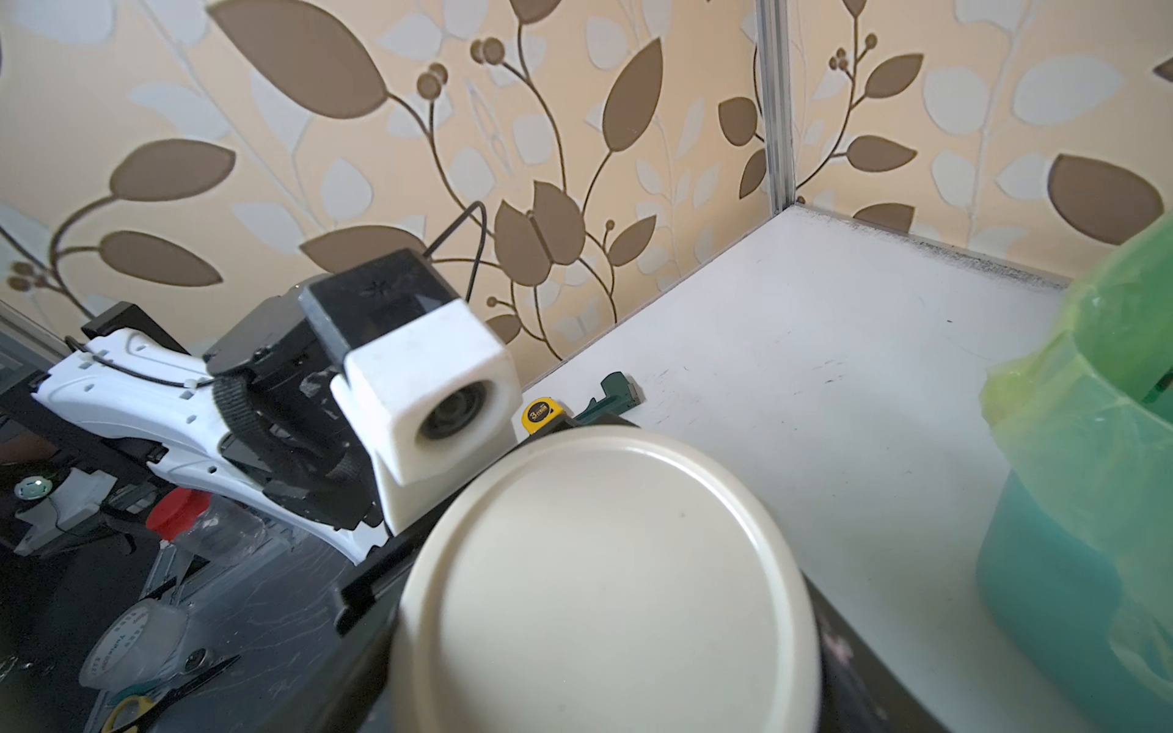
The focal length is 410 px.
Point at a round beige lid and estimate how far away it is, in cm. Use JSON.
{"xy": [605, 601], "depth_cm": 8.2}
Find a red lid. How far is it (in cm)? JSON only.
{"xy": [173, 515], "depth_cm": 60.0}
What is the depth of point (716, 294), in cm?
68.4
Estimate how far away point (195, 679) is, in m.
0.546
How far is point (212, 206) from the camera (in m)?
0.473
